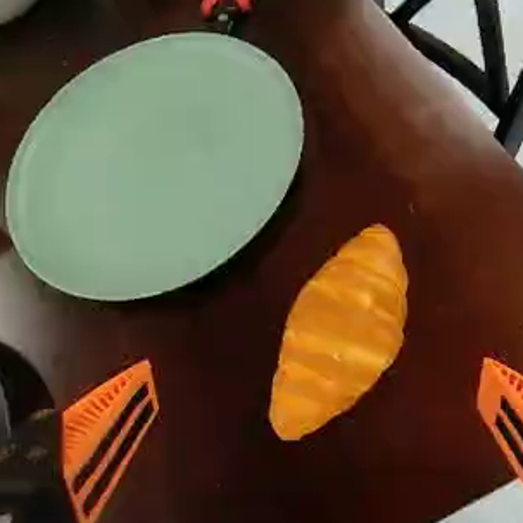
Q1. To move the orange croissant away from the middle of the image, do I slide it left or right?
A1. Right

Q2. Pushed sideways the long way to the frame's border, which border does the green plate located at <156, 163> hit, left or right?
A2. Right

